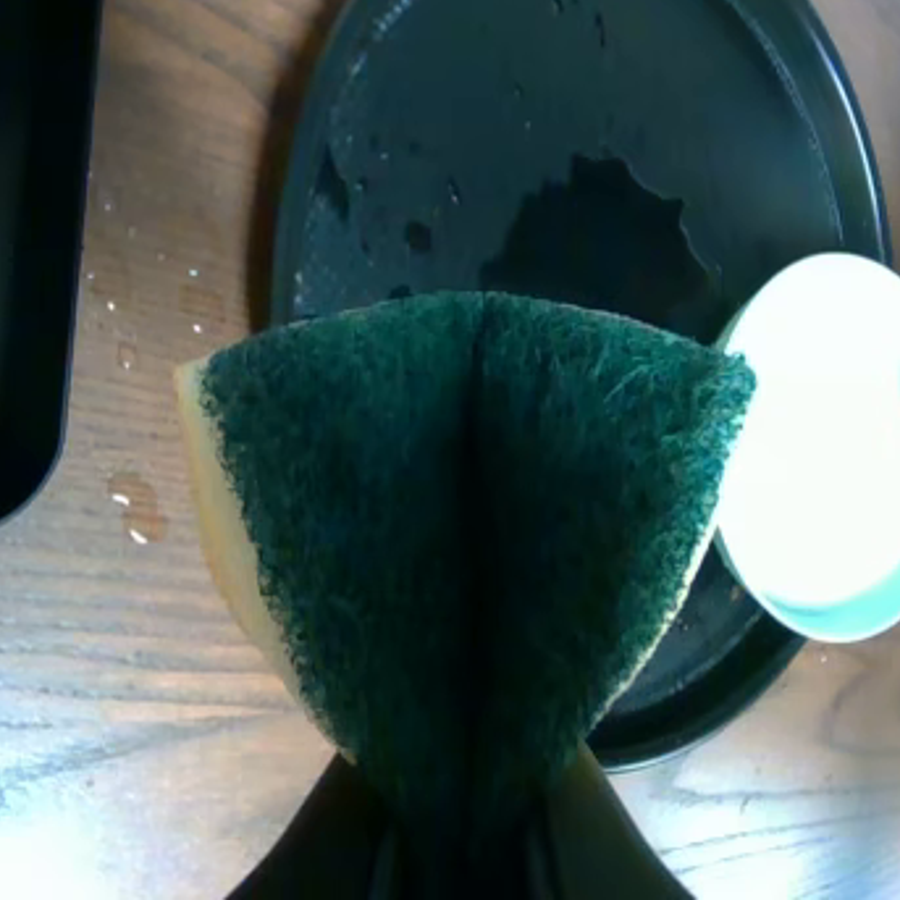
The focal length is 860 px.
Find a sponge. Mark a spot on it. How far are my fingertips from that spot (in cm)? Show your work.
Where the fingertips would meet: at (448, 731), depth: about 9.5 cm
Sponge: at (460, 444), depth: about 8.2 cm
Forward = object depth - fingertip depth = 8.2 - 9.5 = -1.3 cm
Right of the fingertips: about 0.1 cm
Down from the fingertips: about -3.2 cm
Distance = sqrt(forward^2 + right^2 + down^2) = sqrt((-1.3)^2 + 0.1^2 + (-3.2)^2) = 3.5 cm
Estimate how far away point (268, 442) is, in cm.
7.7
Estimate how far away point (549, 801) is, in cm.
7.4
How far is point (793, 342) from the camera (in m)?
0.419
